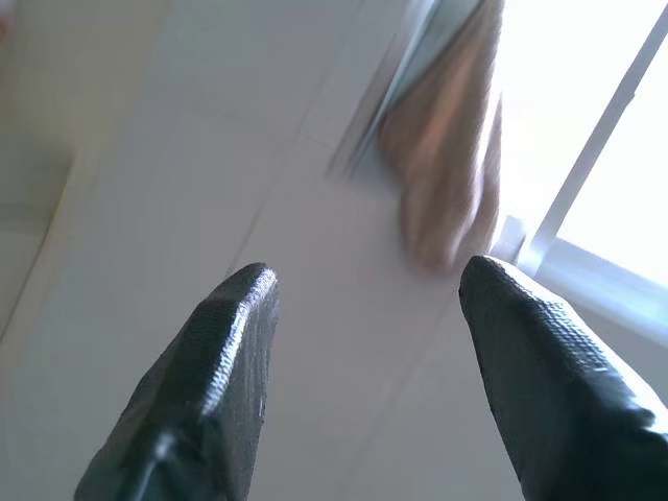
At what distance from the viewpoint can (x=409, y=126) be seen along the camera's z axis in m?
0.388

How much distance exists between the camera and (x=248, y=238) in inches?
15.47

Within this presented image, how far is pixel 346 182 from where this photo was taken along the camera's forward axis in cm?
38.0

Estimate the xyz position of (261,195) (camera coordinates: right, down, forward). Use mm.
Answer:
(-68, -45, 391)

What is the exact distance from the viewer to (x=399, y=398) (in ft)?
1.224

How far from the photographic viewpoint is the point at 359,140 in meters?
0.381

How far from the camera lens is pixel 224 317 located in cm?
7.0

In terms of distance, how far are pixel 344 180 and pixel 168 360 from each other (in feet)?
1.075

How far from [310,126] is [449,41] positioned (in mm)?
150

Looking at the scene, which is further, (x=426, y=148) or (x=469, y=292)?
(x=426, y=148)

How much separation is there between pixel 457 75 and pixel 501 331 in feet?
1.142

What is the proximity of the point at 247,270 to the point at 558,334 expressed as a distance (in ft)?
0.202

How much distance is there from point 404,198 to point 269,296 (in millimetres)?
286

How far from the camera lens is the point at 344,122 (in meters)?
0.381

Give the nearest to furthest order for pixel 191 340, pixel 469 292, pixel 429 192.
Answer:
pixel 191 340 → pixel 469 292 → pixel 429 192

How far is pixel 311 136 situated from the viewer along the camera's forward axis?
38.4 cm

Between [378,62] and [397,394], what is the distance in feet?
0.977

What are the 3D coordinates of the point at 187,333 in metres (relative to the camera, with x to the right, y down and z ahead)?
(-0.024, 0.014, 0.067)

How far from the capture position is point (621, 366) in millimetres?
61

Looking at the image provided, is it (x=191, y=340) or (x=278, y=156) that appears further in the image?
(x=278, y=156)

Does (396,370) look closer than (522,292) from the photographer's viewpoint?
No

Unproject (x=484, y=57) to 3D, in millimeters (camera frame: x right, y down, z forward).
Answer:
(135, -167, 378)

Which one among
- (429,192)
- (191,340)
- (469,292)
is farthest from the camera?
(429,192)
